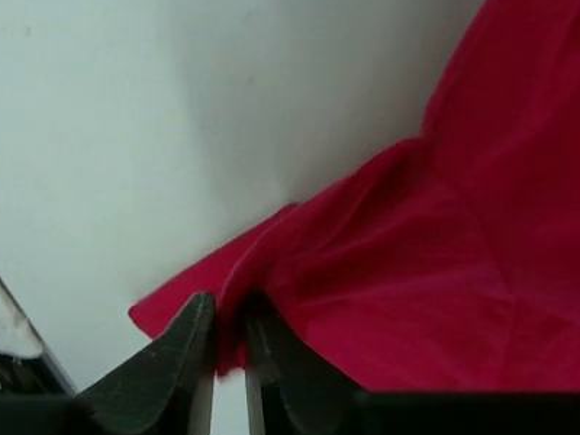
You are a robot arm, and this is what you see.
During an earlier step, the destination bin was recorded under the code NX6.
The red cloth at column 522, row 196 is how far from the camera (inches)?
5.5 inches
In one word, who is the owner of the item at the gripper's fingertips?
Unknown.
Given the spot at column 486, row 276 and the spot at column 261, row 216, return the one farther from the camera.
the spot at column 261, row 216
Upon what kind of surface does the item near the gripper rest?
A plain, whitish surface.
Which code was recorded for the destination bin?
The destination bin was recorded under the code NX6.
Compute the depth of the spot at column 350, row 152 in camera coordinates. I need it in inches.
6.3 inches
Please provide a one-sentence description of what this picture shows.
The picture shows a red fabric item, apparently a garment, lying on a pale surface with dark gripper fingers positioned at its edge.
